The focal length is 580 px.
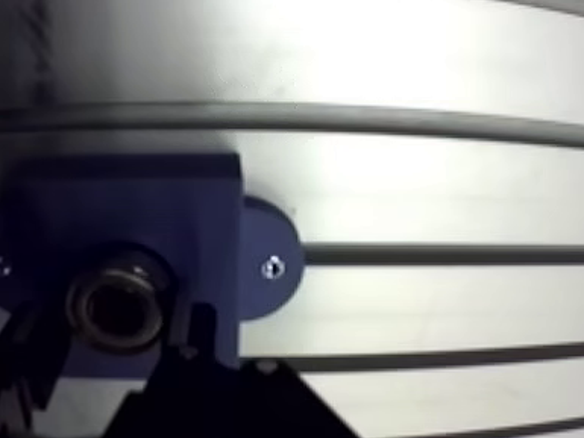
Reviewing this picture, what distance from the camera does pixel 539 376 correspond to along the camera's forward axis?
0.250 metres

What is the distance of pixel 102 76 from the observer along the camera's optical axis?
17.3 centimetres

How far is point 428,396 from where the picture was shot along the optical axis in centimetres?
24.5

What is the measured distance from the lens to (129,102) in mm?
178

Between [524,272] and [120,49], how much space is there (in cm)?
17.3

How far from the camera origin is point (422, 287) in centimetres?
22.0

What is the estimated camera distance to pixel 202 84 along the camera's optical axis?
7.04 inches

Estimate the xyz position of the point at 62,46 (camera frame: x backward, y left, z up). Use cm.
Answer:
(-16.8, 7.1, 5.6)

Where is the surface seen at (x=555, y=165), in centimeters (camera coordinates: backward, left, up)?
(-20.6, -10.2, 2.1)

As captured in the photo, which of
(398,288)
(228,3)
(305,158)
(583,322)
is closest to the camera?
(228,3)

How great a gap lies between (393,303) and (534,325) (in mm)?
70

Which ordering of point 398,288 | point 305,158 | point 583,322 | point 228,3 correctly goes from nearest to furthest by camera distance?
point 228,3 < point 305,158 < point 398,288 < point 583,322

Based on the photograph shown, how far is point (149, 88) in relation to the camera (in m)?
0.177

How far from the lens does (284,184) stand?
0.644 ft

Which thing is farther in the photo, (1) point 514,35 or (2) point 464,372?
(2) point 464,372

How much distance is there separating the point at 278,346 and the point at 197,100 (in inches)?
3.94

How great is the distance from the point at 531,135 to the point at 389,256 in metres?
0.072

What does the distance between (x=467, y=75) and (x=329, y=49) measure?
0.160 ft

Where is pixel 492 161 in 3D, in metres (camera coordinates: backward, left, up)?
(-0.202, -0.073, 0.021)

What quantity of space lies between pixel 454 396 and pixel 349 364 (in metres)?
0.055

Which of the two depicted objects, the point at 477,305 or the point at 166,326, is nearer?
the point at 166,326

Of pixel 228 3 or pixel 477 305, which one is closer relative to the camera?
pixel 228 3

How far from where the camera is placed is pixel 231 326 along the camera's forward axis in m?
0.188
